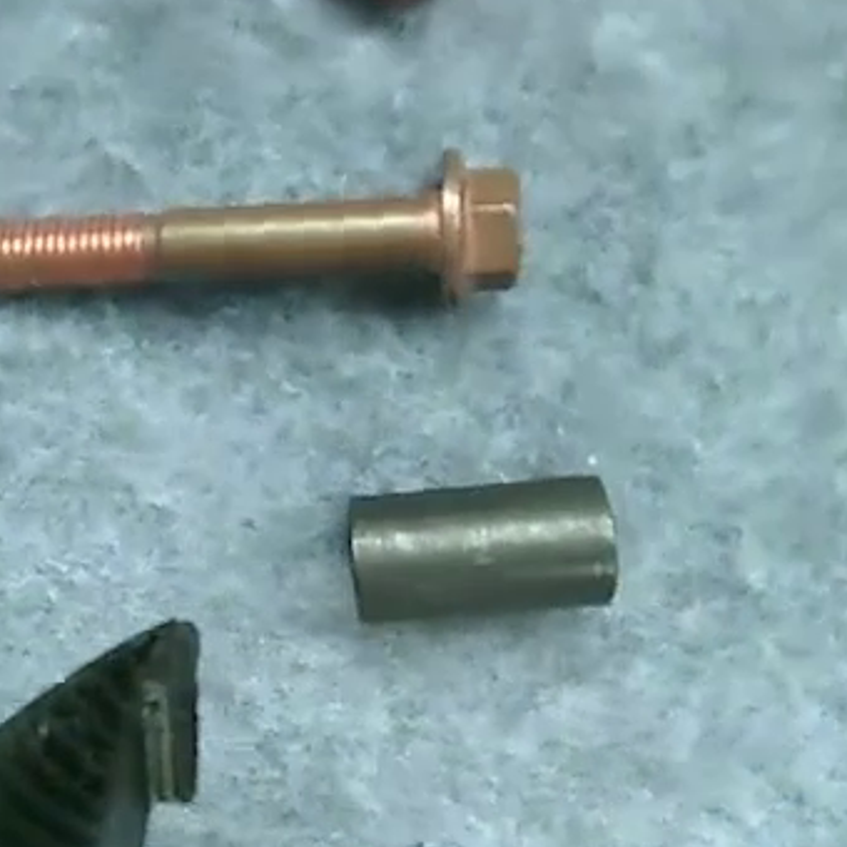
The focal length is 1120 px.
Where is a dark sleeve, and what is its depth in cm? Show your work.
Position in the image: (487, 546)
Edge pixels: (349, 561), (617, 536)
Span in pixels = √((617 − 349)² + (561 − 536)²) = 269 px
Actual span ≈ 3.4 cm
Depth = focal length × actual span ÷ span in pixels = 1120 × 3.4 ÷ 269 = 14.2 cm
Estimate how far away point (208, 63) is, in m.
0.15
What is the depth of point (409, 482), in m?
0.16
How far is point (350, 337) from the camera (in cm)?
15.3
